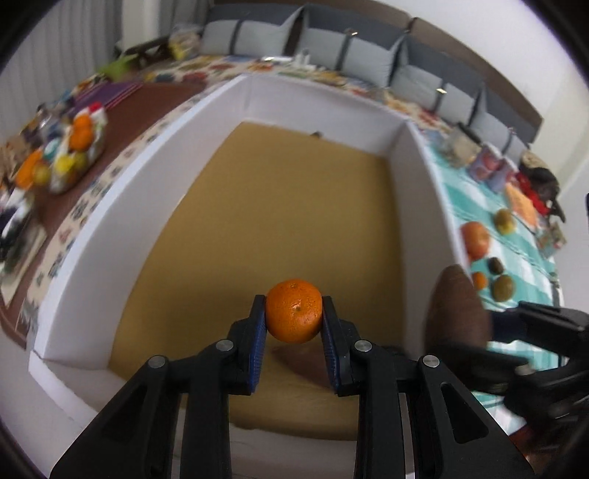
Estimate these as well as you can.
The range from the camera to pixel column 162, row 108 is 52.9 centimetres.
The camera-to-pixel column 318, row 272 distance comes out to 24.2 centimetres.
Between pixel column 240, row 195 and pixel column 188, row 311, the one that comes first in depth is pixel column 188, row 311.
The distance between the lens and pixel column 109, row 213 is 13.6 centimetres.
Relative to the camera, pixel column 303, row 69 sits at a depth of 89.3 centimetres.
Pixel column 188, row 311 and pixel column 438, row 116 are 146.5 centimetres apart.
